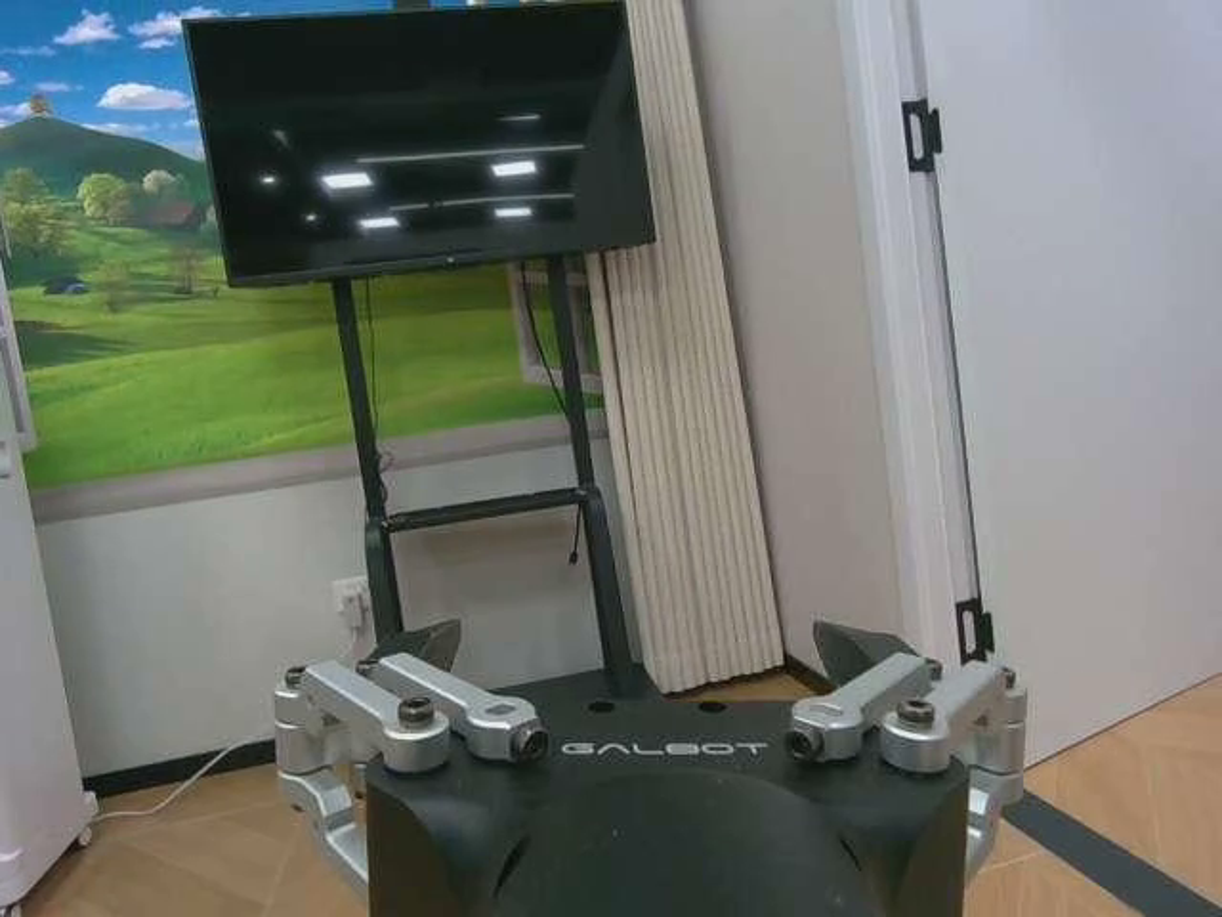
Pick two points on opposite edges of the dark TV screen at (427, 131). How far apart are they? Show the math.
True size ≈ 95.3 cm
Edges: (206, 156), (637, 109)
Apparent size = √((637 − 206)² + (156 − 109)²) = 434 px
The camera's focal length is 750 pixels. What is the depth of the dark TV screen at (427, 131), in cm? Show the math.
Depth = focal length × true size ÷ apparent size = 750 × 95.3 ÷ 434 = 164.7 cm
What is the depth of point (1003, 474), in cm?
140.4
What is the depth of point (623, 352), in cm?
189.4
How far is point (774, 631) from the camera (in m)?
2.018
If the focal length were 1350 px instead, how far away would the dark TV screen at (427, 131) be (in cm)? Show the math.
Depth = focal length × true size ÷ apparent size = 1350 × 95.3 ÷ 434 = 296.4 cm
